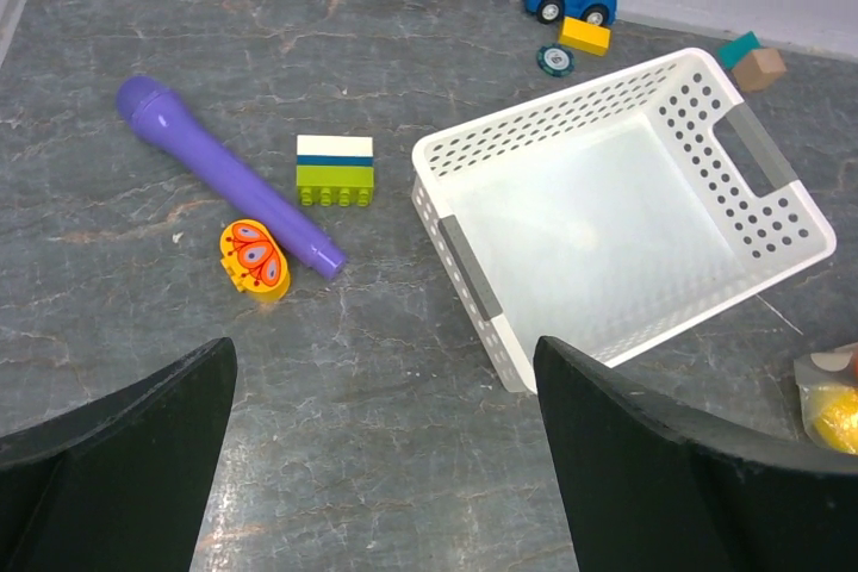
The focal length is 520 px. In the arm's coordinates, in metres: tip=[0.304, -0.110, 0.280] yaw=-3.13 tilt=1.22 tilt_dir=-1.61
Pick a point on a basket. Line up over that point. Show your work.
Basket: at (605, 232)
Going straight down, the gripper lands at: (343, 423)
Gap right in the picture ≈ 0.236 m
Gap up in the picture ≈ 0.170 m
Picture right, in the arm's axes = (cos(yaw), sin(yaw)) = (cos(-3.13), sin(-3.13)) = (-1.000, -0.012)
Picture up, in the arm's axes = (-sin(yaw), cos(yaw)) = (0.012, -1.000)
Move = gap right * picture right + gap up * picture up = 0.236 * (-1.000, -0.012) + 0.170 * (0.012, -1.000) = (-0.234, -0.173) m
Target = tip + move = (0.304, -0.110) + (-0.234, -0.173) = (0.070, -0.283) m
Distance to move = sqrt((-0.234)^2 + (-0.173)^2) = 0.291 m
Lined up to begin with (within 0.02 m)? 0.291 >= 0.02, so no
